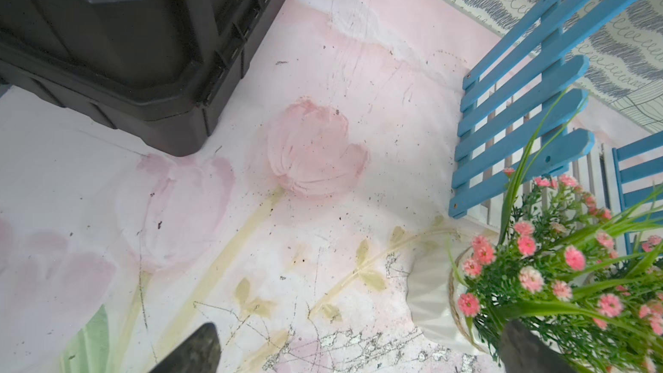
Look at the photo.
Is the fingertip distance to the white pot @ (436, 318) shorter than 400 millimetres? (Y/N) Y
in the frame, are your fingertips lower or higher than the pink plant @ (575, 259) lower
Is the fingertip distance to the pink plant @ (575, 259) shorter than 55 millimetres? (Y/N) N
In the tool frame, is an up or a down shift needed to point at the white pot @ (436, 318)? down
